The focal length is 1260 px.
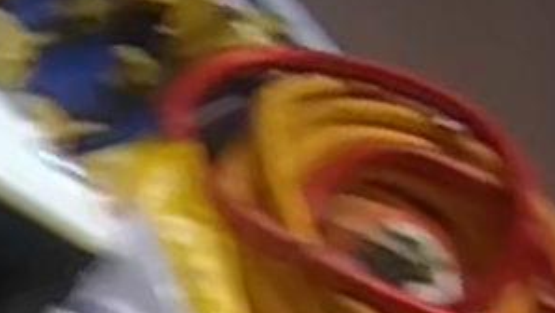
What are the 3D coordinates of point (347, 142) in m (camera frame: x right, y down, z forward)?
(0.049, -0.010, 0.892)

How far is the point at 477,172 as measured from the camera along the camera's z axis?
0.873 m

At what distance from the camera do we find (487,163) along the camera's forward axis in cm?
87.7

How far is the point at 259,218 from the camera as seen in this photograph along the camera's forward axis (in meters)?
0.786

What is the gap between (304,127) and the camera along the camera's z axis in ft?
2.916

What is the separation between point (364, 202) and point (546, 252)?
13.1 cm

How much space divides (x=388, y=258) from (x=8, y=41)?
34.4 cm

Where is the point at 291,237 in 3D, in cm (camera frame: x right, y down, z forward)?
(0.8, 4.9, 76.8)

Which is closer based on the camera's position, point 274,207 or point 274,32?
point 274,207

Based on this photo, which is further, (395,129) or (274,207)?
(395,129)

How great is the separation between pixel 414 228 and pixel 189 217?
0.198m

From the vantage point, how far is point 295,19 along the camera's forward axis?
1070mm

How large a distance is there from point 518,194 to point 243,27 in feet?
0.862

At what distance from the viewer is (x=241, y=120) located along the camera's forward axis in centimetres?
85.1

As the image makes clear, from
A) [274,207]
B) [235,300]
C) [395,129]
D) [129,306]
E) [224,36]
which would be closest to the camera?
[129,306]

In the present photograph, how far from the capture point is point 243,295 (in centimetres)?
74.4

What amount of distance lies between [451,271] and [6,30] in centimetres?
38.8

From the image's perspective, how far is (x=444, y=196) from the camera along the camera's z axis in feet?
2.886

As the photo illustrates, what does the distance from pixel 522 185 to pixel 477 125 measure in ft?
0.214

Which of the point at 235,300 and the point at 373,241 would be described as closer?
the point at 235,300

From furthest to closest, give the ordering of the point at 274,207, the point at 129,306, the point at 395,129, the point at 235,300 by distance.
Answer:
the point at 395,129, the point at 274,207, the point at 235,300, the point at 129,306

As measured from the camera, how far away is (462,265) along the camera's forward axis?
0.872 meters

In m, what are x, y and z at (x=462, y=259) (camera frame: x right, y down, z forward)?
(0.128, 0.071, 0.872)
